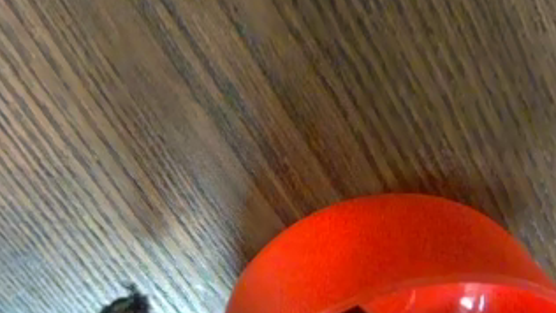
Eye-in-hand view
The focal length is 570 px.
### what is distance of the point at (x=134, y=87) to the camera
That's 9.6 centimetres.

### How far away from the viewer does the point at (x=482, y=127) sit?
Depth: 10.7 centimetres.

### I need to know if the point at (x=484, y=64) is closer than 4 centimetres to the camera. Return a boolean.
False

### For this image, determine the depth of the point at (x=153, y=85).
I'd say 9.7 centimetres.

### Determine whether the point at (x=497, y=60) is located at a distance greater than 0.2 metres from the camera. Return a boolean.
False

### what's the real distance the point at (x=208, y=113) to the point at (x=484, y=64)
Best guess: 5.0 centimetres.

